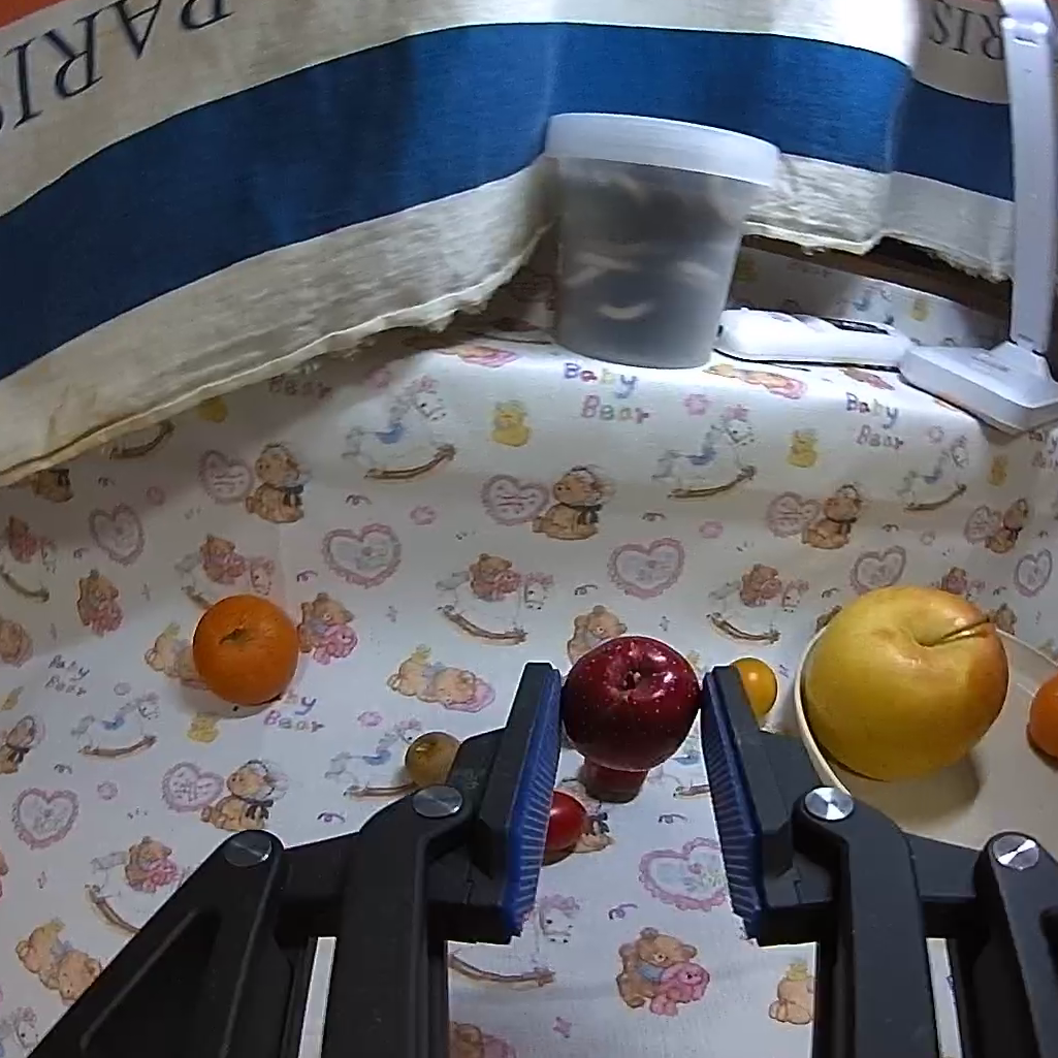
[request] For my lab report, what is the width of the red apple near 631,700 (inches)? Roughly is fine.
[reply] 1 inch.
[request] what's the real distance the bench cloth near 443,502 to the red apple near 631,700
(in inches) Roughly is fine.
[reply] 7 inches.
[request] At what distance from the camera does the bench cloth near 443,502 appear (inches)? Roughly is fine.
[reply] 10 inches.
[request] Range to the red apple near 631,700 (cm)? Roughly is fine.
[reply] 11 centimetres.
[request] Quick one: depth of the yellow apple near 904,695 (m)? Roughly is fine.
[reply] 0.21 metres.
